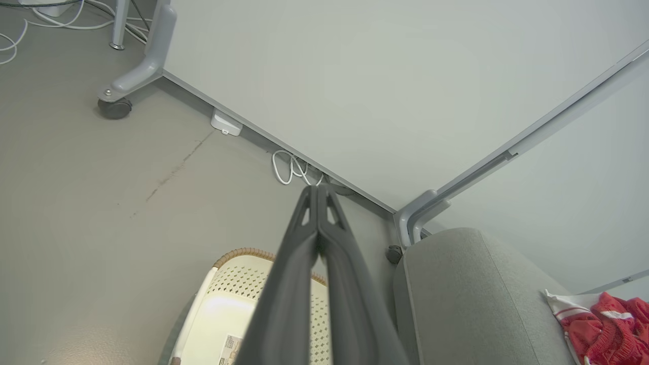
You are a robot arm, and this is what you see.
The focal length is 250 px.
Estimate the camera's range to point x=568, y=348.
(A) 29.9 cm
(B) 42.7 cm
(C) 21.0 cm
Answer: (B)
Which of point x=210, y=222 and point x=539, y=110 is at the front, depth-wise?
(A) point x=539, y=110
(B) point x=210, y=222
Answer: (B)
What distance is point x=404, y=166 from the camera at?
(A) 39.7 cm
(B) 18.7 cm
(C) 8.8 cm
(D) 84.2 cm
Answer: (D)
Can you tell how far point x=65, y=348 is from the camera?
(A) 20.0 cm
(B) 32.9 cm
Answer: (B)
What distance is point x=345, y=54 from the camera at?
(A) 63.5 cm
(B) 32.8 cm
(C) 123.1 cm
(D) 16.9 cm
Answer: (A)
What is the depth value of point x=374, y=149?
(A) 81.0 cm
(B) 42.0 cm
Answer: (A)
